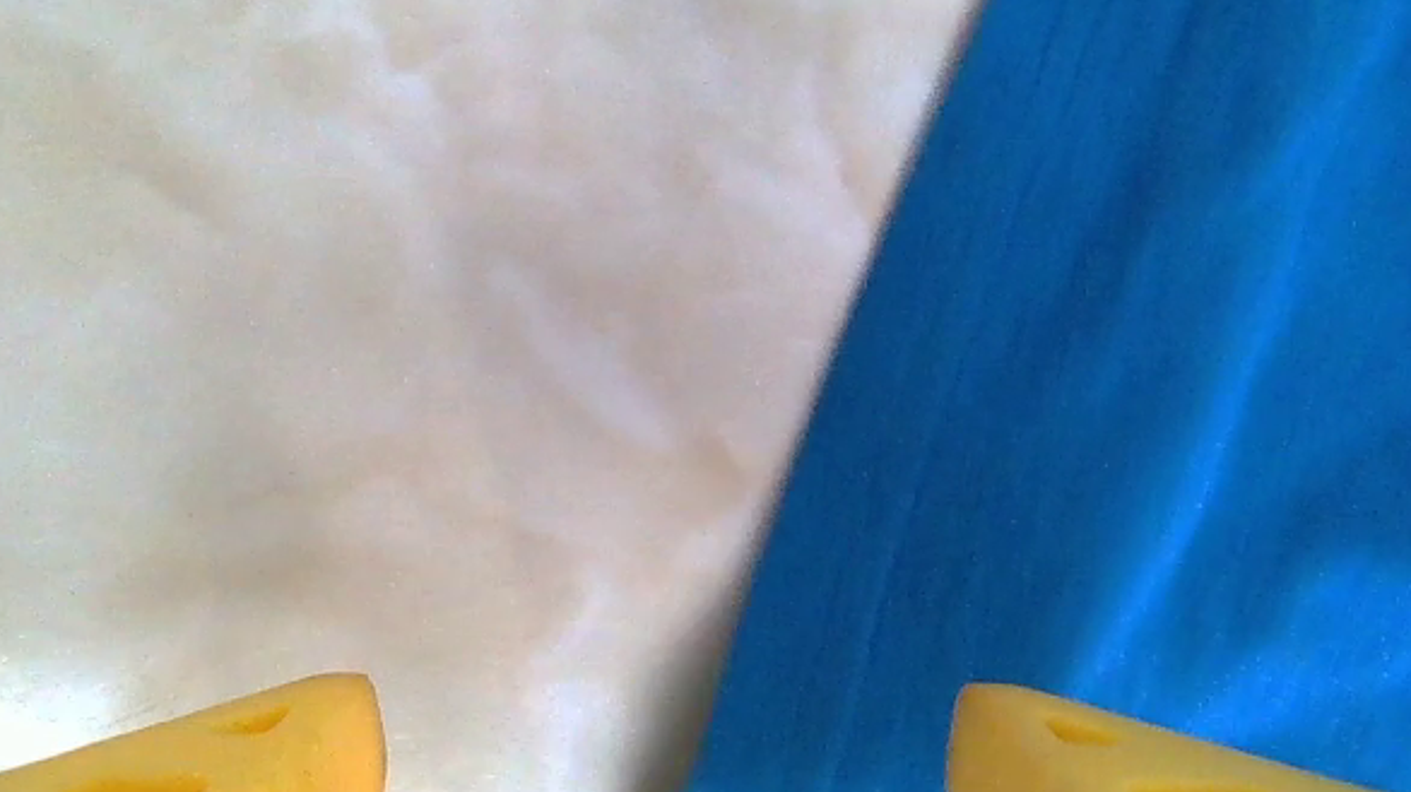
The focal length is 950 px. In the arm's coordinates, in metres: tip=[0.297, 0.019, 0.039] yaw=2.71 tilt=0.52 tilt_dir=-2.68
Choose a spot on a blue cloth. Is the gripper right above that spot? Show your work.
Blue cloth: pixel (1120, 465)
Going straight down, the gripper lands at: (591, 641)
Error right in the image: about 0.078 m
Error up in the image: about 0.019 m
Image right, in the arm's axes = (cos(yaw), sin(yaw)) = (cos(2.71), sin(2.71)) = (-0.908, 0.418)
Image up, in the arm's axes = (-sin(yaw), cos(yaw)) = (-0.418, -0.908)
Move = error right * image right + error up * image up = 0.078 * (-0.908, 0.418) + 0.019 * (-0.418, -0.908) = (-0.079, 0.015) m
Target = tip + move = (0.297, 0.019) + (-0.079, 0.015) = (0.218, 0.034) m
Distance to move = sqrt((-0.079)^2 + 0.015^2) = 0.080 m
Lined up (within 0.02 m)? 0.080 >= 0.02, so no
